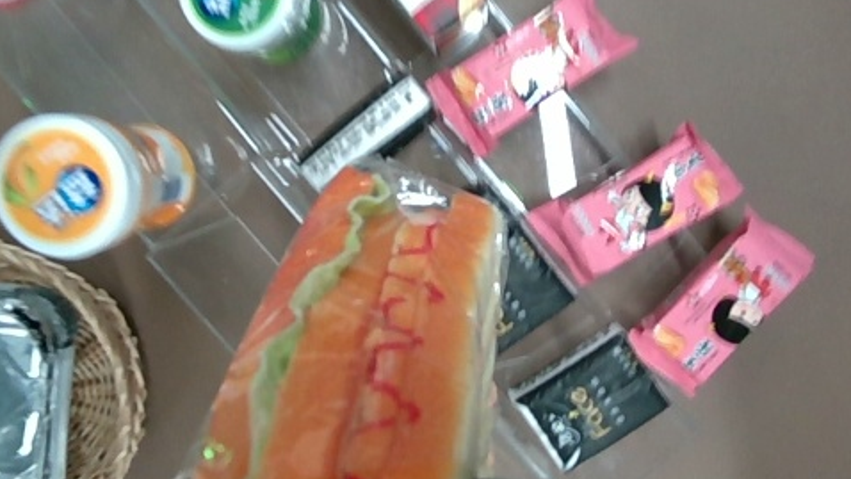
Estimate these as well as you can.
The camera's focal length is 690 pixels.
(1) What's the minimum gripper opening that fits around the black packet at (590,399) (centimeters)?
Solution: 6.9 cm.
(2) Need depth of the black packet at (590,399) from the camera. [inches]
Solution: 15.0 in.
